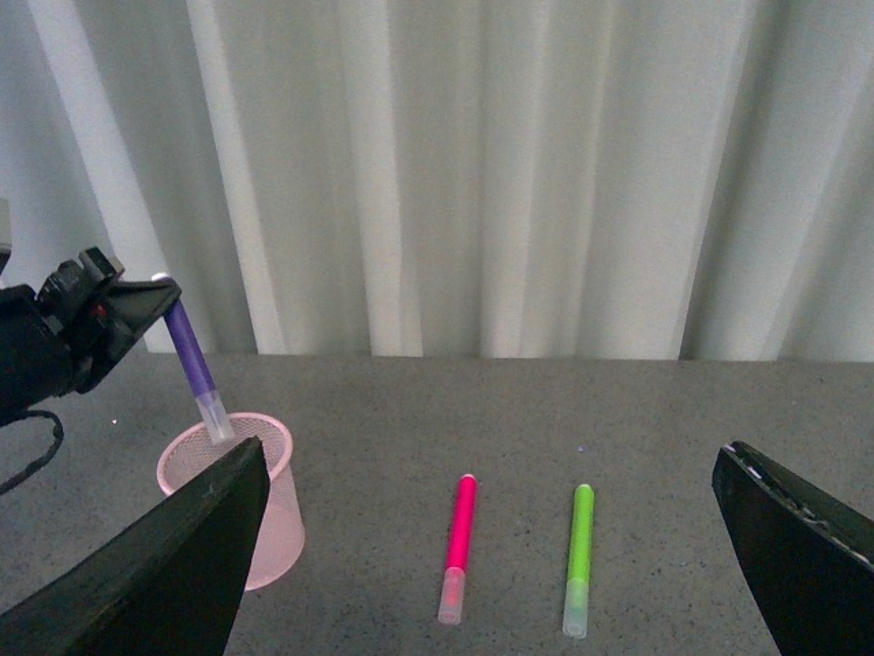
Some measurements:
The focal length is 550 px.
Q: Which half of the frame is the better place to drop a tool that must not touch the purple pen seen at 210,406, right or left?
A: right
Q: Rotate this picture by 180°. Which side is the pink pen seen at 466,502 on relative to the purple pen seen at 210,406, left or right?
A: left
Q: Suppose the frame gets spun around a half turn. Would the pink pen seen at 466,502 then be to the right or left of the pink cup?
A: left
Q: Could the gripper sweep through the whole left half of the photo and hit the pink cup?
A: yes
